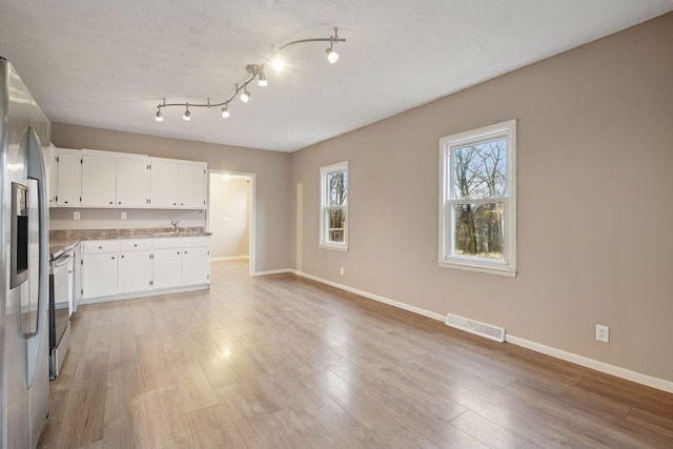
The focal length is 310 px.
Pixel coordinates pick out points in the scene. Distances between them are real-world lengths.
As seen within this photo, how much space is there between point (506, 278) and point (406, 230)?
4.56ft

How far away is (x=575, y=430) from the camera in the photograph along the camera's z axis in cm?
187

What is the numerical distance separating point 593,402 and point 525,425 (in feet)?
2.09

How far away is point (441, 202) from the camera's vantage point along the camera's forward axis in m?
3.74

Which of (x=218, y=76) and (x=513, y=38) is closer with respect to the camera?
(x=513, y=38)

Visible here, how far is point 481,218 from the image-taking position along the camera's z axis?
347cm

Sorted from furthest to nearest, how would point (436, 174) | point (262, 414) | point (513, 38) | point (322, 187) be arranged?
point (322, 187) > point (436, 174) > point (513, 38) > point (262, 414)

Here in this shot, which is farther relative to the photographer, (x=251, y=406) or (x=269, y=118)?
(x=269, y=118)

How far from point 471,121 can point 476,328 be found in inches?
88.5

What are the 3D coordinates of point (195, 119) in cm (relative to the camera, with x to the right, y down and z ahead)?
(-207, -154, 459)

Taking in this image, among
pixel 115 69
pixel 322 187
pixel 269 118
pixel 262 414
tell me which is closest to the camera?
pixel 262 414

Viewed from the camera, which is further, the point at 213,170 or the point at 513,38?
the point at 213,170

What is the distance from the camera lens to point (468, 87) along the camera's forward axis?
11.3 ft

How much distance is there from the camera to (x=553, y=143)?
110 inches

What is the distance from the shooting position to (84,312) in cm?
409

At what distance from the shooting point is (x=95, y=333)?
3361mm

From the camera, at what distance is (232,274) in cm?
668

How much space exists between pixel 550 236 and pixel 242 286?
465 cm

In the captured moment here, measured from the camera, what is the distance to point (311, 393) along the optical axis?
225 centimetres

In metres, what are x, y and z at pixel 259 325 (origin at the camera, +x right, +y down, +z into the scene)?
(-0.89, 1.17, 3.63)

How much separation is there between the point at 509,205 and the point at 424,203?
1048 mm

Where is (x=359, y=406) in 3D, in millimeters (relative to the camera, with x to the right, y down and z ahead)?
(151, 1215, 2096)

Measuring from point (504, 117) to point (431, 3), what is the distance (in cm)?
154
